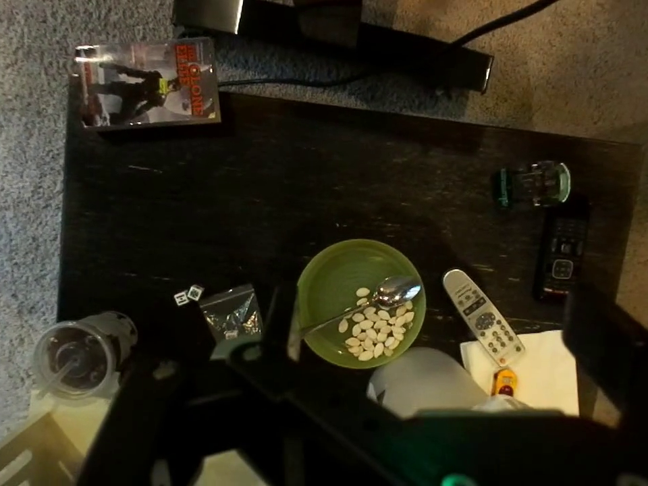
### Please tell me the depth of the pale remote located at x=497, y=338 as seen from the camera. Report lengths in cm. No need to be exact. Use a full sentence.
Looking through the camera, the pale remote located at x=497, y=338 is about 70 cm away.

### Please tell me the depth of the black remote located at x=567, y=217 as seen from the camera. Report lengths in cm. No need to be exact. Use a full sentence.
Looking through the camera, the black remote located at x=567, y=217 is about 68 cm away.

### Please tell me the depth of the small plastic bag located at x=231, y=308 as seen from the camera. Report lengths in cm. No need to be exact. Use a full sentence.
Looking through the camera, the small plastic bag located at x=231, y=308 is about 70 cm away.

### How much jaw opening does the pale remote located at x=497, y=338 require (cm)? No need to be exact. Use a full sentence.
In reality, the pale remote located at x=497, y=338 is 5 cm wide.

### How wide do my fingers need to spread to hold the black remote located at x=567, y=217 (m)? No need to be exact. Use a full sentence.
The physical width of the black remote located at x=567, y=217 comes out to 0.06 m.

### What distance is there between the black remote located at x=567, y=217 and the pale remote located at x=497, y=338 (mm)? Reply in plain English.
Straight-line distance, the black remote located at x=567, y=217 to the pale remote located at x=497, y=338: 193 mm.

